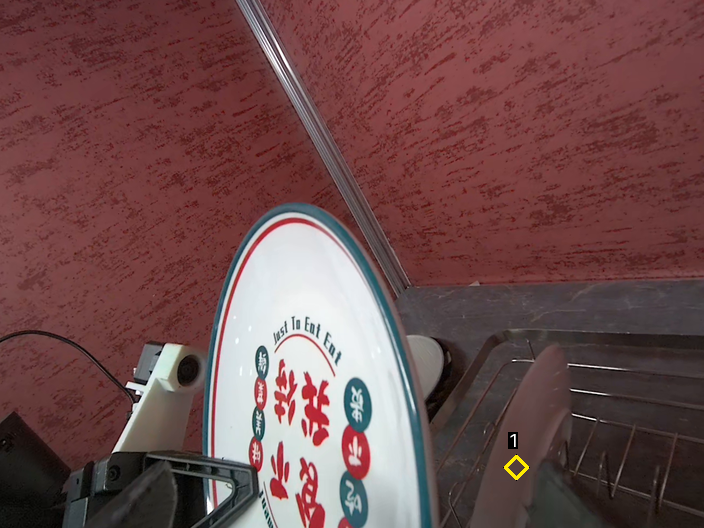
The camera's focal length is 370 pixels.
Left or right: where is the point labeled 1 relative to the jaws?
right
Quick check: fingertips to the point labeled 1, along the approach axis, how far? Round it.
0.08 m
